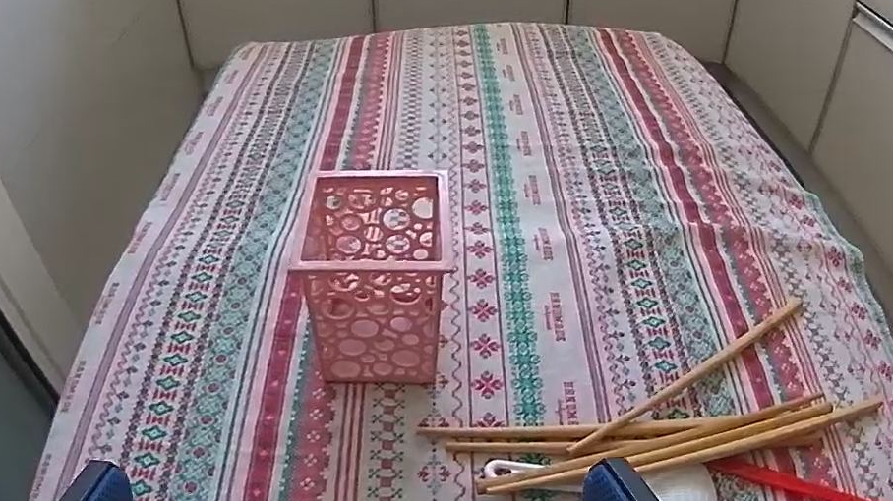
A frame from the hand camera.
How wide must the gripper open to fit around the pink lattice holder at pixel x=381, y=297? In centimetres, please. 6.7cm
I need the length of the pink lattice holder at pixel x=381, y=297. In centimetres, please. 12.0cm
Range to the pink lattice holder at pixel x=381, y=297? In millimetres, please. 299mm
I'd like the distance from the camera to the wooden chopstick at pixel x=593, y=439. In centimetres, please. 30.9cm
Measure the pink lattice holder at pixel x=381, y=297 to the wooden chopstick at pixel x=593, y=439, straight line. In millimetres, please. 141mm
